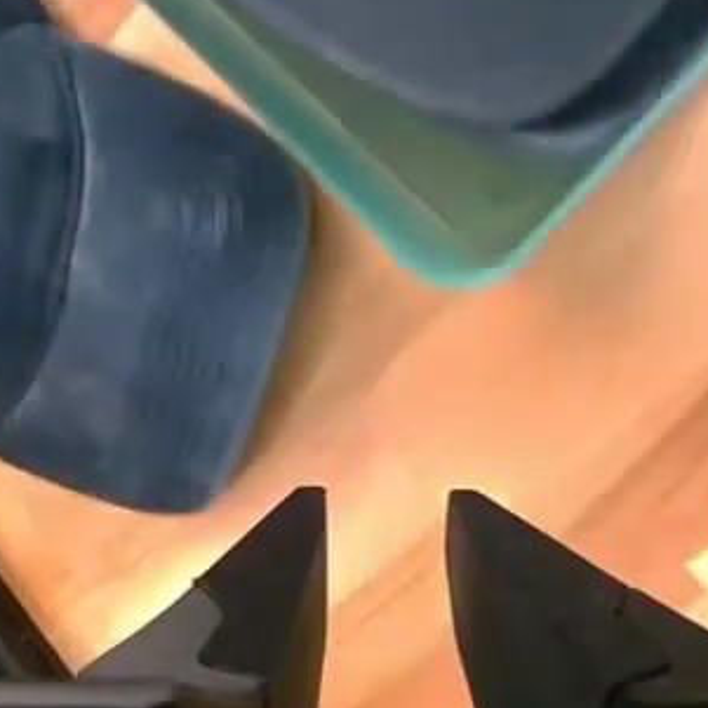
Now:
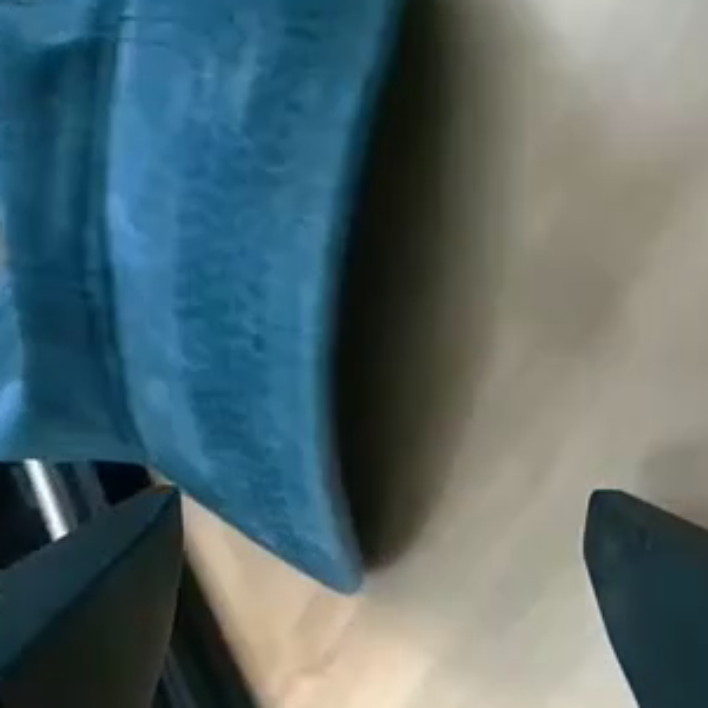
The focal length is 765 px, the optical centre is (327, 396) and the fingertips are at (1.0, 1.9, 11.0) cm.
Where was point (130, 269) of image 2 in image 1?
[89, 309]
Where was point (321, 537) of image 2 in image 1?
[215, 477]
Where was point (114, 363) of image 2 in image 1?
[35, 360]
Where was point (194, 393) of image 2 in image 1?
[131, 388]
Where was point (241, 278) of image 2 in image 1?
[213, 333]
